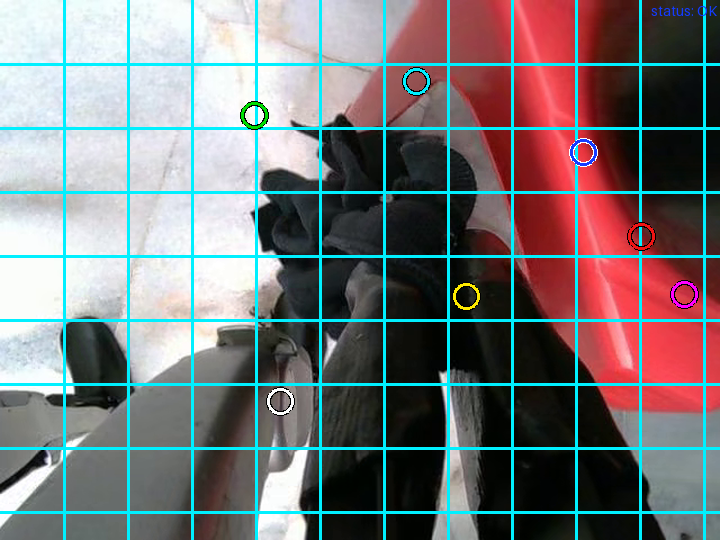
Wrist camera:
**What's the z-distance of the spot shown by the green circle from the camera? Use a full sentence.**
The z-distance from the camera to the spot shown by the green circle is 616 mm.

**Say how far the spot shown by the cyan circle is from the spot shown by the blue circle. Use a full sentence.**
Measured in 3D, the distance from the spot shown by the cyan circle to the spot shown by the blue circle is 156 mm.

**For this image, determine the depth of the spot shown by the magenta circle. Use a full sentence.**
Looking through the camera, the spot shown by the magenta circle is about 202 mm away.

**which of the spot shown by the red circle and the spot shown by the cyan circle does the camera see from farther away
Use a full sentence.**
In this photo, of the spot shown by the red circle and the spot shown by the cyan circle, the more distant one is the spot shown by the cyan circle.

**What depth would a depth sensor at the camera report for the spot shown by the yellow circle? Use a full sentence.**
The depth of the spot shown by the yellow circle is 72 mm.

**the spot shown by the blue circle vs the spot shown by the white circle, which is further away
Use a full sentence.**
Checking the spot shown by the blue circle against the spot shown by the white circle, the farther from the camera turns out to be the spot shown by the white circle.

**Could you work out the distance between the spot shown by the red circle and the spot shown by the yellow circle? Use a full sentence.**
The spot shown by the red circle and the spot shown by the yellow circle are 172 mm apart.

